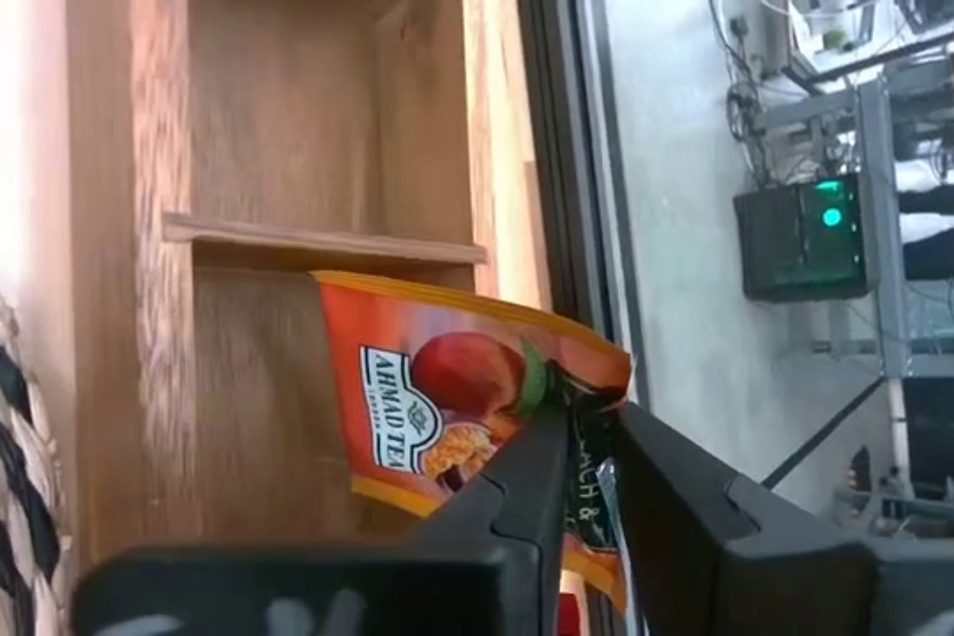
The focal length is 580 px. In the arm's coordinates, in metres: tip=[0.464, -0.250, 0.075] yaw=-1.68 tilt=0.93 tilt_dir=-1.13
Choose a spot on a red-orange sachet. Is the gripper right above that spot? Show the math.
Red-orange sachet: pixel (430, 405)
Spot straight below the gripper: (349, 397)
Error right in the picture ≈ -0.021 m, after correcting for the viewing angle (in raw pixels, the point is right of the landing spot)
Error up in the picture ≈ 0.003 m
Picture right, in the arm's axes = (cos(yaw), sin(yaw)) = (cos(-1.68), sin(-1.68)) = (-0.109, -0.994)
Picture up, in the arm's axes = (-sin(yaw), cos(yaw)) = (0.994, -0.109)
Move = error right * picture right + error up * picture up = -0.021 * (-0.109, -0.994) + 0.003 * (0.994, -0.109) = (0.005, 0.021) m
Target = tip + move = (0.464, -0.250) + (0.005, 0.021) = (0.469, -0.229) m
Distance to move = sqrt(0.005^2 + 0.021^2) = 0.022 m
Lined up (within 0.02 m)? 0.022 >= 0.02, so no
